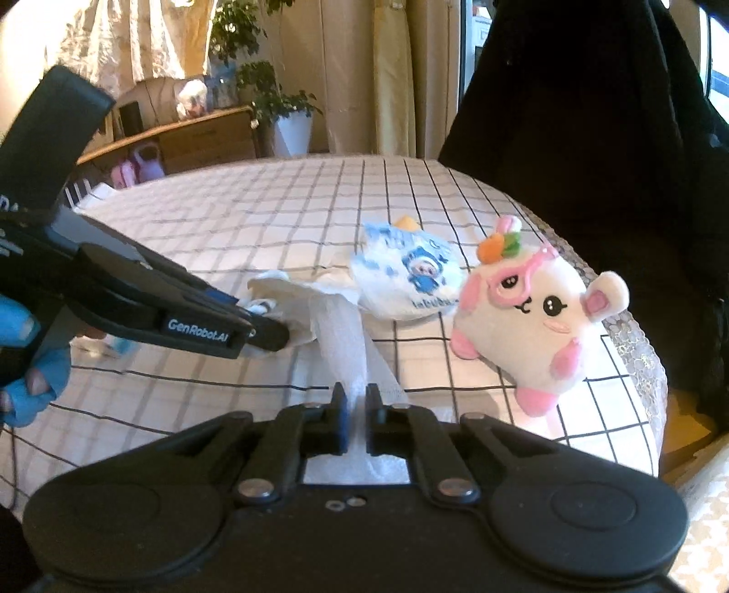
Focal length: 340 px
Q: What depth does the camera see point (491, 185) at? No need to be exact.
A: About 53cm.
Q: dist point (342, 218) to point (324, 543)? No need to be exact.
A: About 40cm.
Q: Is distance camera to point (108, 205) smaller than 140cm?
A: Yes.
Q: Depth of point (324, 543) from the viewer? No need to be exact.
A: About 4cm.
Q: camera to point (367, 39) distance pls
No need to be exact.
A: About 126cm.
